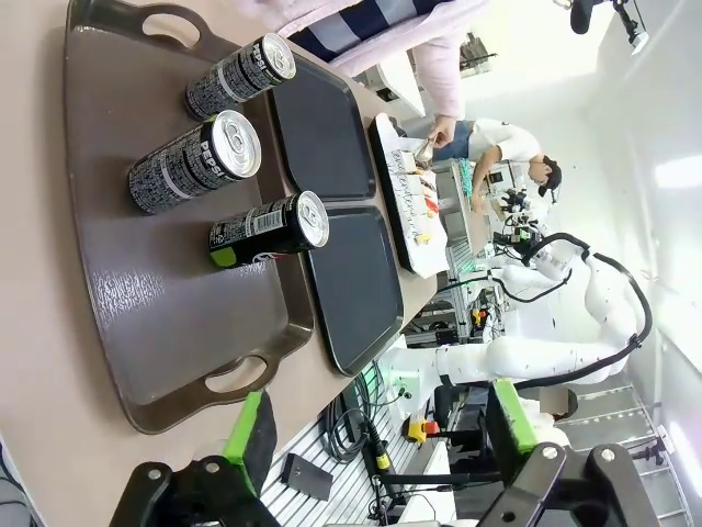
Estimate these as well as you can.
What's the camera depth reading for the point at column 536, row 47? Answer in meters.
3.257
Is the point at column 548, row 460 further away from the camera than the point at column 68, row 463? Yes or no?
no
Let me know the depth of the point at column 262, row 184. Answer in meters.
0.472
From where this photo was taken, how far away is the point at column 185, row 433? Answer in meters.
0.316
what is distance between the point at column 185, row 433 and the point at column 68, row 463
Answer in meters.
0.120
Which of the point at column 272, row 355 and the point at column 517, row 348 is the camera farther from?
point at column 517, row 348
